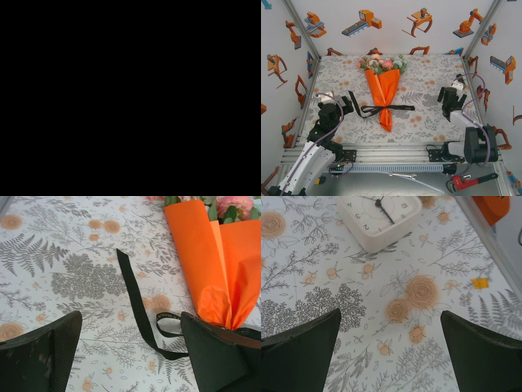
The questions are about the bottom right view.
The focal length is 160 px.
[request] Camera distance of the clock at column 379, row 218? Reply in plain English.
[reply] The estimated depth of the clock at column 379, row 218 from the camera is 19.4 cm.
[request] Is the gripper lined up with the clock at column 379, row 218 to within 2 cm?
[reply] nope
